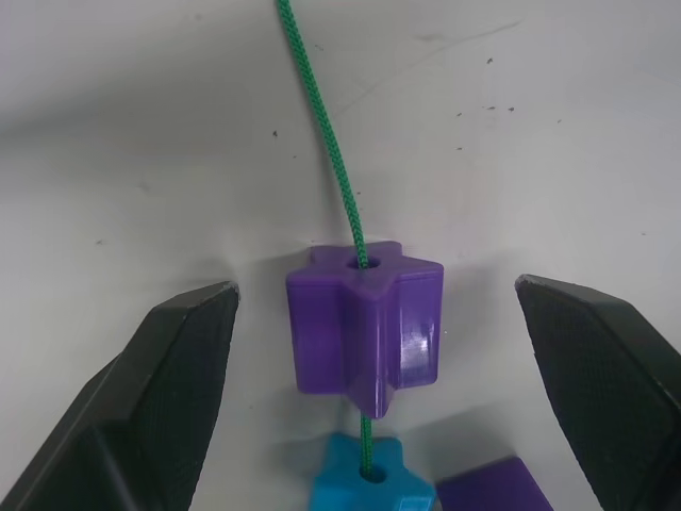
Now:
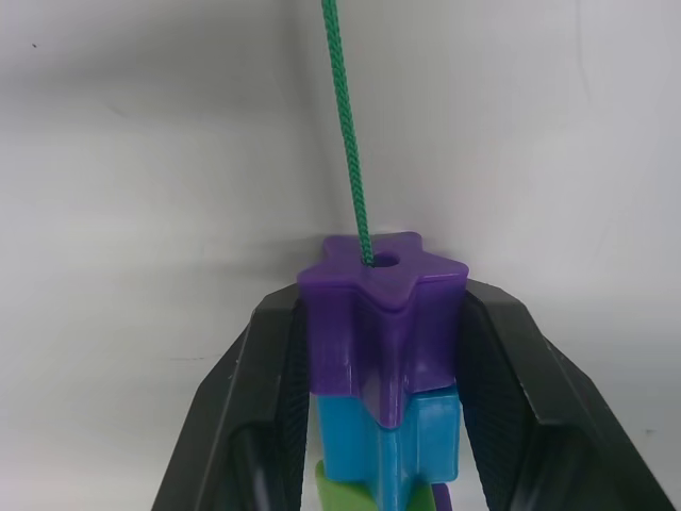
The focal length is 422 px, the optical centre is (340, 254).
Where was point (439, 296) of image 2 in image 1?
moved
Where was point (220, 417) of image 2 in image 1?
on the gripper
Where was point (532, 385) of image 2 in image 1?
on the gripper
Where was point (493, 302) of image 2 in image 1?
on the gripper
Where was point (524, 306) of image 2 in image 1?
on the gripper
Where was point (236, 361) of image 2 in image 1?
on the gripper
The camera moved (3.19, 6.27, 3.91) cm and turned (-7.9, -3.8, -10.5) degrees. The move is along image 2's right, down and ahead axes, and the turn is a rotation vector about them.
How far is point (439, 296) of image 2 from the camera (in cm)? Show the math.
In image 1: it moved, so can't triangulate
Depth: about 8.1 cm
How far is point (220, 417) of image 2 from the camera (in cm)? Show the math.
In image 1: it moves with the camera, so can't triangulate
Depth: about 6.0 cm
